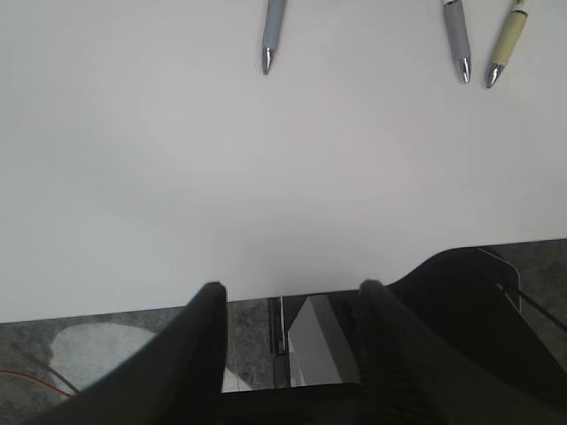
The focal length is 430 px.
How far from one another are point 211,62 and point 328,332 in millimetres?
646

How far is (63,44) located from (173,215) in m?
0.134

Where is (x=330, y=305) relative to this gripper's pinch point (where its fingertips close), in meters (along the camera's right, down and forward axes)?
(0.090, 0.181, 0.745)

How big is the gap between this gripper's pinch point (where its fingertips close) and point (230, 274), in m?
0.195

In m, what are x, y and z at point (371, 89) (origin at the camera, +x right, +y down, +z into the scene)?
(0.062, -0.077, 0.309)

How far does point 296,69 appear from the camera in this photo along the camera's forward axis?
0.998ft

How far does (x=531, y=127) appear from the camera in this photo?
1.046ft

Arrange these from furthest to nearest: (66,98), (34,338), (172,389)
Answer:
(34,338) > (66,98) > (172,389)

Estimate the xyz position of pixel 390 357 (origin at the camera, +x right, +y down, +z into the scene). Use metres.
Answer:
(0.022, 0.032, 0.090)

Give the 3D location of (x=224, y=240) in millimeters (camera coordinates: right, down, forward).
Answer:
(-42, 29, 308)

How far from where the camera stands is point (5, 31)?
11.40 inches

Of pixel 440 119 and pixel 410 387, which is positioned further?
pixel 440 119

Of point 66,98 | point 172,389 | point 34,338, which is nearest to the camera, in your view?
point 172,389

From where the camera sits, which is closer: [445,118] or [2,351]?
[445,118]

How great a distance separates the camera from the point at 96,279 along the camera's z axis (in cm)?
30.4

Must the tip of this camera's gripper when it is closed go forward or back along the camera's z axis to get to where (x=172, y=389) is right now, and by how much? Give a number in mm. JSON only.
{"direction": "back", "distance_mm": 50}

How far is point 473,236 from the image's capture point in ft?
1.052

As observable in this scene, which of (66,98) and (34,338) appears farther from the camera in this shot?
(34,338)

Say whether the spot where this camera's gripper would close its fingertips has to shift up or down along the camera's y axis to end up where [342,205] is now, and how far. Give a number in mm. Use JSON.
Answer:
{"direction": "up", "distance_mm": 27}

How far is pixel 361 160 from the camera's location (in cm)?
31.1

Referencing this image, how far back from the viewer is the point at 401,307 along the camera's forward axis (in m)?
0.101

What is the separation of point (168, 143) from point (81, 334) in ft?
3.180

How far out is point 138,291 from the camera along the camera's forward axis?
1.005ft

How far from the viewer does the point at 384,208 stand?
0.315 m

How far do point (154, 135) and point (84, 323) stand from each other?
37.48 inches

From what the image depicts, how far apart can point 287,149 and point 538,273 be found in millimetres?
1116

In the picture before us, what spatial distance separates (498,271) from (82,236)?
0.982 meters
